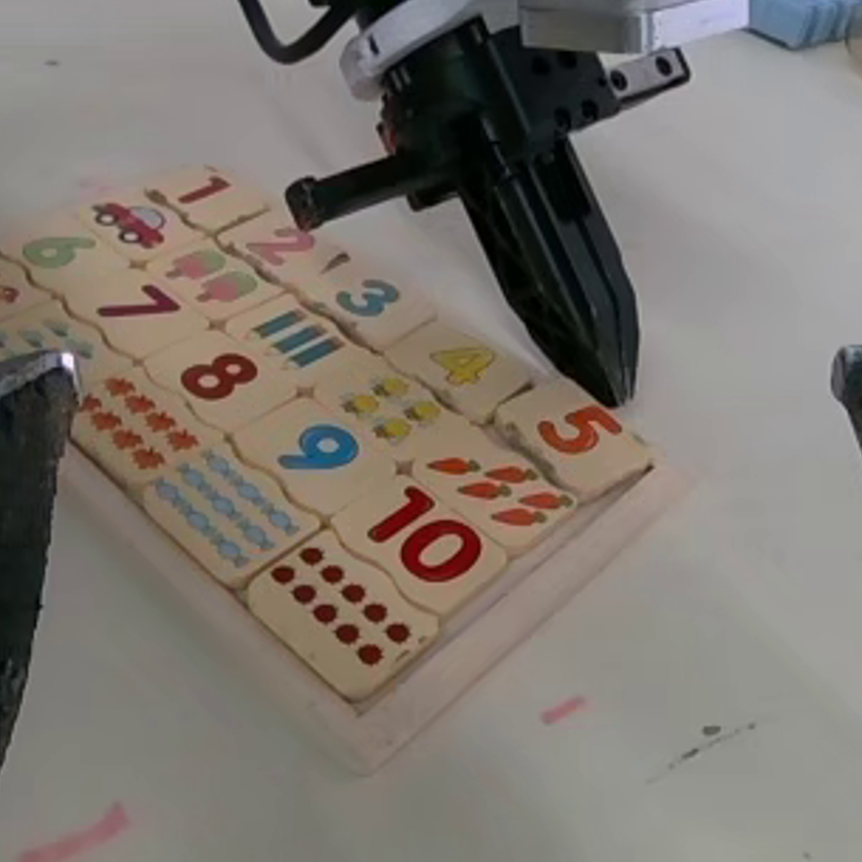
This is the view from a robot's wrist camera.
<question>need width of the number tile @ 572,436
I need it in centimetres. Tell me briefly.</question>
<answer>About 3.6 cm.</answer>
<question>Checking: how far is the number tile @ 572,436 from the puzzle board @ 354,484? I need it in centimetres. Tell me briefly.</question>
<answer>6.2 cm</answer>
